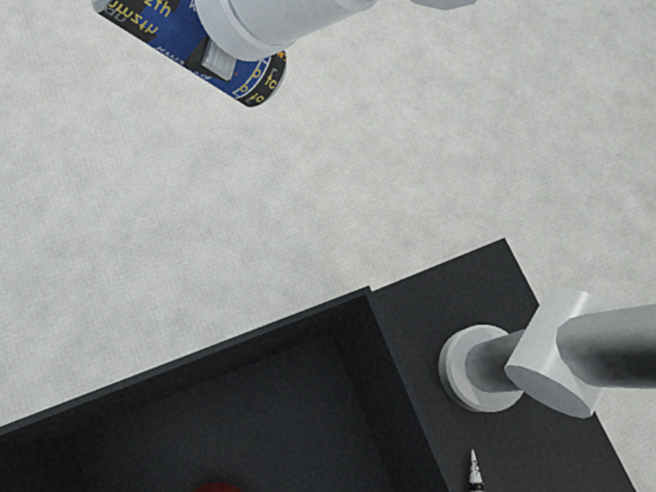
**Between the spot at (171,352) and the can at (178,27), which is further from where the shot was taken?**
The spot at (171,352).

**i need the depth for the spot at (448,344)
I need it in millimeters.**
634 millimeters.

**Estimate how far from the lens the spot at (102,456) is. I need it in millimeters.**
577 millimeters.

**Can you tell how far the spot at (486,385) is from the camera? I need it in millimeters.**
582 millimeters.

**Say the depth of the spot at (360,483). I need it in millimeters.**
600 millimeters.

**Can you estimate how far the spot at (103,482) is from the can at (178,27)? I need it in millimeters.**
452 millimeters.

